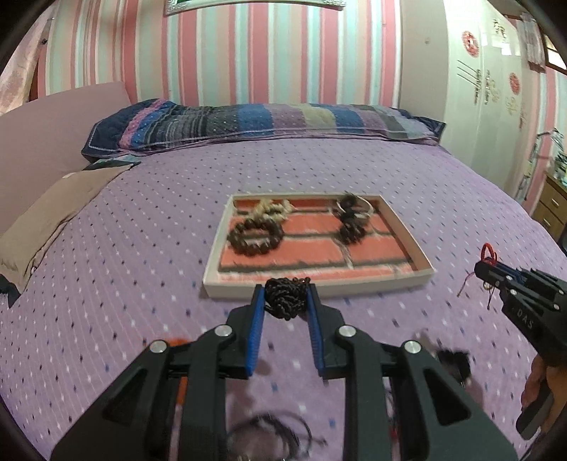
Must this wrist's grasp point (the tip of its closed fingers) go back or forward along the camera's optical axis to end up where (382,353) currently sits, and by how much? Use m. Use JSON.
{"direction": "back", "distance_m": 0.068}

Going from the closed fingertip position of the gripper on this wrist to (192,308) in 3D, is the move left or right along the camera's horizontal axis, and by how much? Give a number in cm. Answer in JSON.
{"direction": "left", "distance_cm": 12.4}

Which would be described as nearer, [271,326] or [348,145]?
[271,326]

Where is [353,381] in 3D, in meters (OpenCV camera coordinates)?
(0.020, 0.042, 0.049)

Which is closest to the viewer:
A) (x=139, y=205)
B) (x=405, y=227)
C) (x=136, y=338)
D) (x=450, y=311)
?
(x=136, y=338)

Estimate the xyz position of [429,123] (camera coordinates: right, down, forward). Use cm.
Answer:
(101.8, -76.4, 113.3)

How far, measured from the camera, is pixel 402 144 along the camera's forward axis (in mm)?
1053

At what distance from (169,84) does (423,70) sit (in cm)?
194.6

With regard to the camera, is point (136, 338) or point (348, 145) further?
point (348, 145)

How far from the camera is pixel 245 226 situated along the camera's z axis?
0.407 metres

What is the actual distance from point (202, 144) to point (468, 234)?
1100mm

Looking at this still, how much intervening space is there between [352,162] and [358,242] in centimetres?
44.9

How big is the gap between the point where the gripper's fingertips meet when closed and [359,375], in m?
0.083

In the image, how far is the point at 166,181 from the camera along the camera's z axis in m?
0.607

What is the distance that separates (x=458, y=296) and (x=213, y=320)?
37.5cm

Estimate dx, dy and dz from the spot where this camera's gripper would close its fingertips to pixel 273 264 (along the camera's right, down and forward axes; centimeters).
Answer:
(-1.6, 1.5, 20.7)

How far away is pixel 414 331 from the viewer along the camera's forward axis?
8.99 inches

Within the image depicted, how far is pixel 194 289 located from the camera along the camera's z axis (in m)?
0.292

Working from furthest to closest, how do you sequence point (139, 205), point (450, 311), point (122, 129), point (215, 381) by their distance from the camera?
point (122, 129)
point (139, 205)
point (450, 311)
point (215, 381)

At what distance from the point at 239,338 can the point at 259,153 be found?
827mm

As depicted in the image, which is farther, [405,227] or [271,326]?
[405,227]

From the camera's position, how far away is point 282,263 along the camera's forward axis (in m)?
0.339

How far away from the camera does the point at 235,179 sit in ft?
1.966

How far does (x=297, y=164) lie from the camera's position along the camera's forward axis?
0.687 meters

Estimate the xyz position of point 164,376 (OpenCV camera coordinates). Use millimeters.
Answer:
(-38, 45, 50)

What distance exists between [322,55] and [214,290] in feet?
5.818

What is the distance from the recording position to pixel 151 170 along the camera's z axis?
70.3 cm
